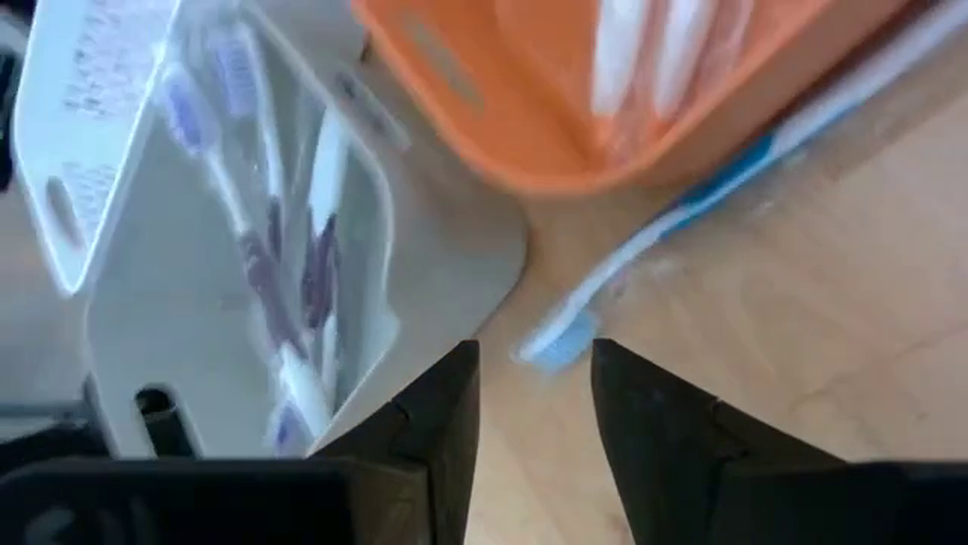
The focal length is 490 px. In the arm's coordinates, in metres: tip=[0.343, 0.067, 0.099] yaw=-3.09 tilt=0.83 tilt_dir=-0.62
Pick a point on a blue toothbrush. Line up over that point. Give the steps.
Blue toothbrush: at (664, 227)
Going straight down, the gripper lands at: (666, 349)
Error right in the image ≈ 0.006 m
Error up in the image ≈ 0.040 m
Image right, in the arm's axes = (cos(yaw), sin(yaw)) = (cos(-3.09), sin(-3.09)) = (-0.999, -0.052)
Image up, in the arm's axes = (-sin(yaw), cos(yaw)) = (0.052, -0.999)
Move = error right × image right + error up × image up = 0.006 × (-0.999, -0.052) + 0.040 × (0.052, -0.999) = (-0.004, -0.040) m
New position = tip + move = (0.343, 0.067) + (-0.004, -0.040) = (0.339, 0.027) m
Distance to move = √((-0.004)² + (-0.040)²) = 0.040 m
Lined up before the move (within 0.02 m)? 0.040 ≥ 0.02, so no
